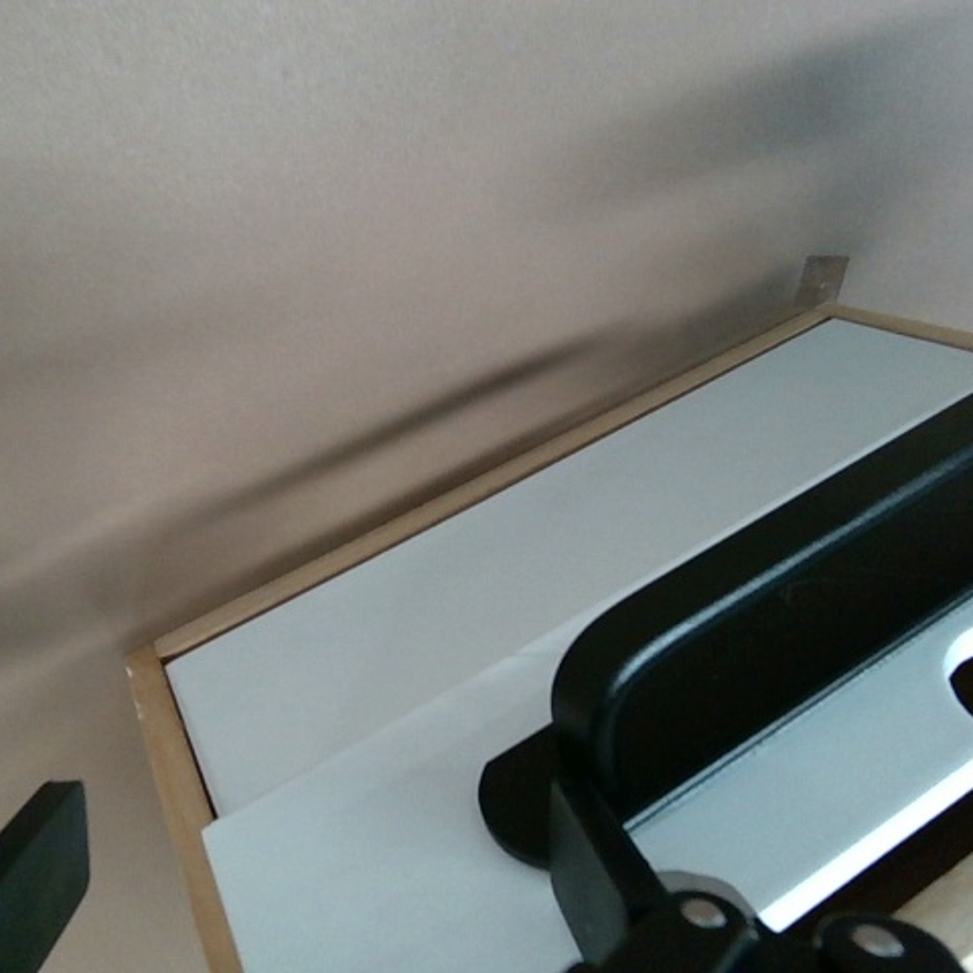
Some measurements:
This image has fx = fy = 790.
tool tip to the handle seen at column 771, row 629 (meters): 0.097
